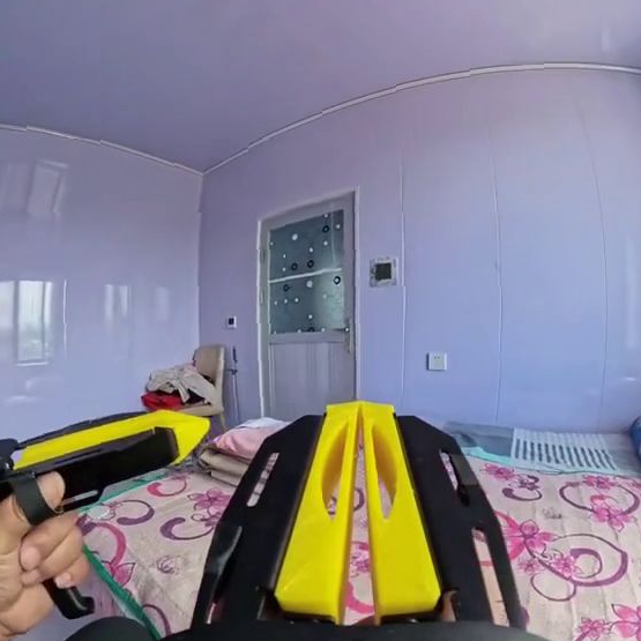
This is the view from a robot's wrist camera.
Looking at this photo, what's the depth of pixel (x=251, y=400) (meters)? Leave out the unit.
2.49
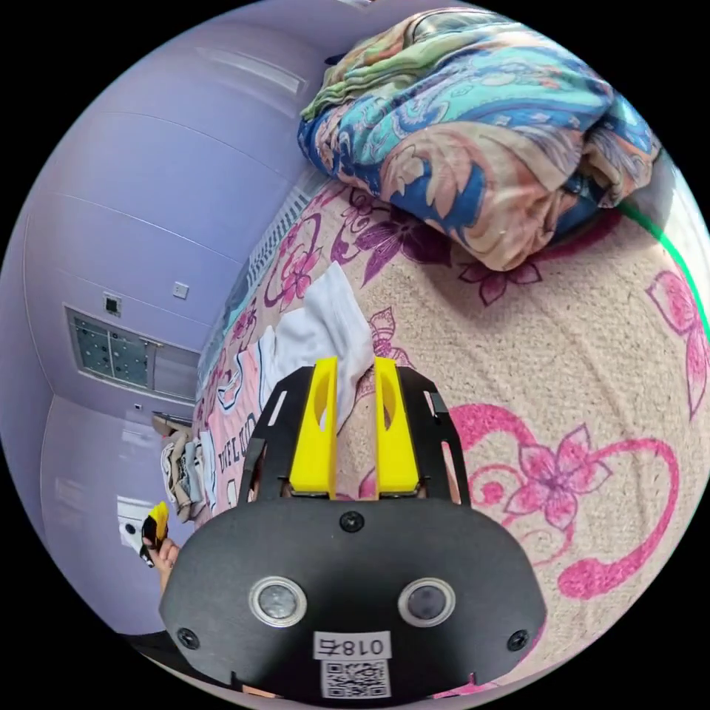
Looking at this photo, what's the depth of pixel (x=378, y=235) (meters)? Leave out the unit.
0.22
